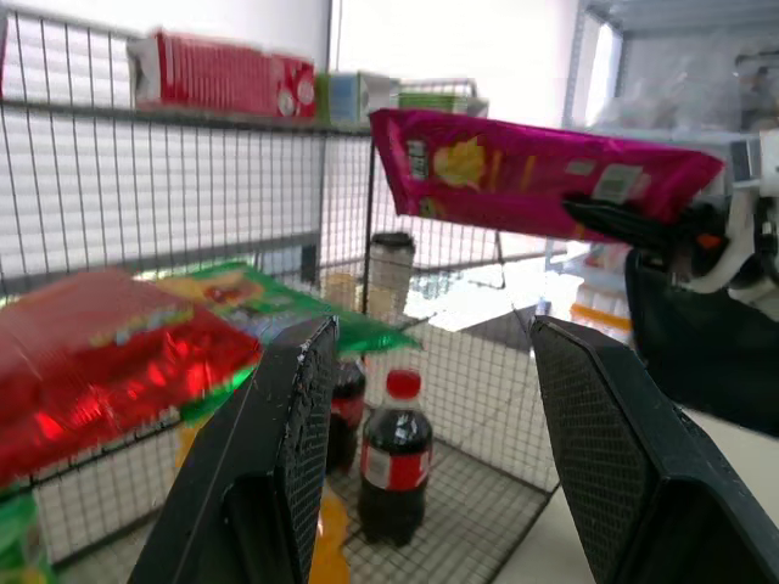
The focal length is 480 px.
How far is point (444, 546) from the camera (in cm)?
41.7
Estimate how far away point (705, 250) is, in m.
0.327
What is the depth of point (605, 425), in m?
0.070
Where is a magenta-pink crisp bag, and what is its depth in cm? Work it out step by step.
Location: (458, 169)
Edges: (381, 158), (687, 202)
Apparent span = √((687 - 381)² + (202 - 158)²) = 309 px
Real span ≈ 22.1 cm
Depth = focal length · real span / apparent span = 480 · 22.1 / 309 = 34.3 cm
